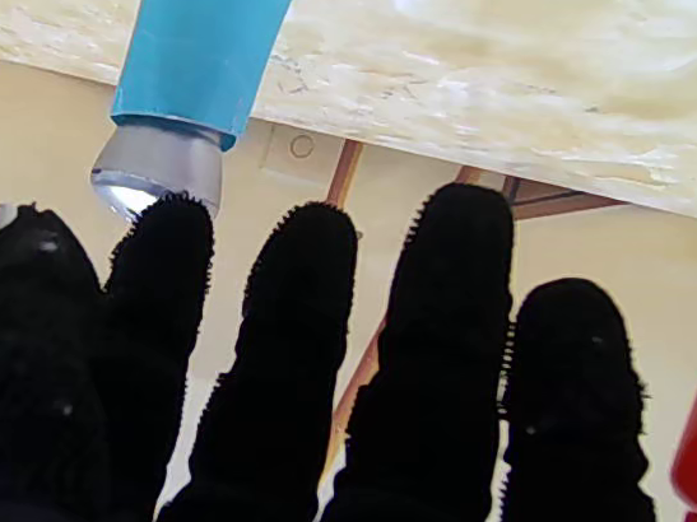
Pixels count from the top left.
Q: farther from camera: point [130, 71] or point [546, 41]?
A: Point [546, 41].
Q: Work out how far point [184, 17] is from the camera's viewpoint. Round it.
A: About 18 centimetres.
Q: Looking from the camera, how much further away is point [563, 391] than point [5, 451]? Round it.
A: About 6 centimetres.
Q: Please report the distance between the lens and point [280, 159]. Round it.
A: About 44 centimetres.
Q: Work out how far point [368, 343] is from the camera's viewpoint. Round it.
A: About 42 centimetres.
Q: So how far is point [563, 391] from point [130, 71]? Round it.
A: About 13 centimetres.
